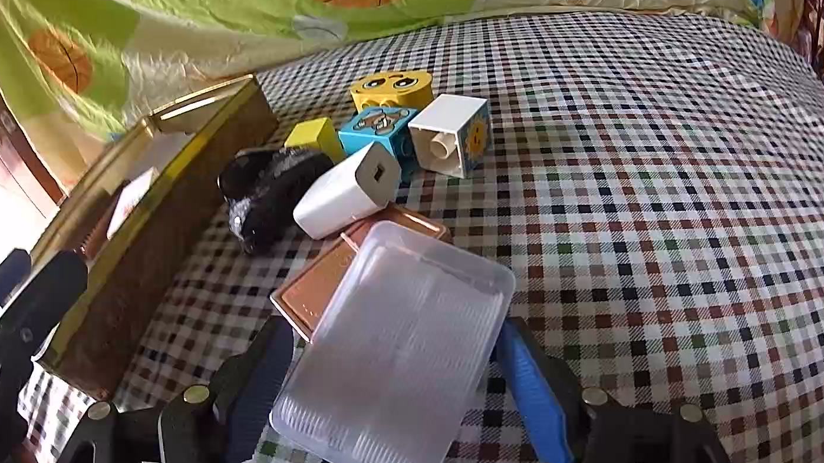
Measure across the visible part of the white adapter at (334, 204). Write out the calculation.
Physical span ≈ 5.9 cm
Edges: (301, 228), (397, 161)
Span in pixels = √((397 − 301)² + (228 − 161)²) = 117 px
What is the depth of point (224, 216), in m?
0.23
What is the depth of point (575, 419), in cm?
6.4
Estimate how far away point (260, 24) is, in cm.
39.4
